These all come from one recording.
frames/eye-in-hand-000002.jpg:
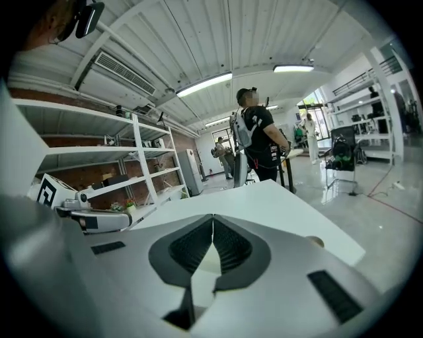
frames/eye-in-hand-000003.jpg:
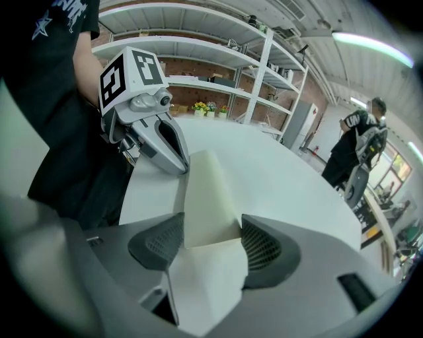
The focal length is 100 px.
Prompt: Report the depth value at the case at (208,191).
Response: The depth of the case at (208,191) is 0.14 m.

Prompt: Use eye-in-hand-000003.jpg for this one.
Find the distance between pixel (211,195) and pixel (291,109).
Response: The actual distance between pixel (211,195) and pixel (291,109) is close to 3.24 m.

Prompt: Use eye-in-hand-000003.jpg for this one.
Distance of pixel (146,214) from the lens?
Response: Pixel (146,214) lies at roughly 0.11 m from the camera.

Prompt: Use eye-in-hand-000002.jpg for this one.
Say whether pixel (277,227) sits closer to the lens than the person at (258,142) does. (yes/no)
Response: Yes

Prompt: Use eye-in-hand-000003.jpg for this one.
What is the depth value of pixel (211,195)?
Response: Pixel (211,195) is at a depth of 0.13 m.

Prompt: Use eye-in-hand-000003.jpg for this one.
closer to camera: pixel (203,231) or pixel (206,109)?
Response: Checking pixel (203,231) against pixel (206,109), the one with less depth is pixel (203,231).

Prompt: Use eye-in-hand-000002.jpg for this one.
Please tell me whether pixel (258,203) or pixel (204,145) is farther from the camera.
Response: Of pixel (258,203) and pixel (204,145), the camera is farther from pixel (204,145).

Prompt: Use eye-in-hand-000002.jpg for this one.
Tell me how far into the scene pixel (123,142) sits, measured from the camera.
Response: The depth of pixel (123,142) is 1.55 m.

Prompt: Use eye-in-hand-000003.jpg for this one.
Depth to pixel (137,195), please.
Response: From where the picture was taken, pixel (137,195) is about 0.13 m away.

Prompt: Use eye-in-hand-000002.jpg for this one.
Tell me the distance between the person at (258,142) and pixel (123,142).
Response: The distance of the person at (258,142) from pixel (123,142) is about 2.31 m.

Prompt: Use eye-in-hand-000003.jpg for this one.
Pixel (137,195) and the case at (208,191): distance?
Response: Measured point to point, pixel (137,195) and the case at (208,191) are 0.11 m apart.

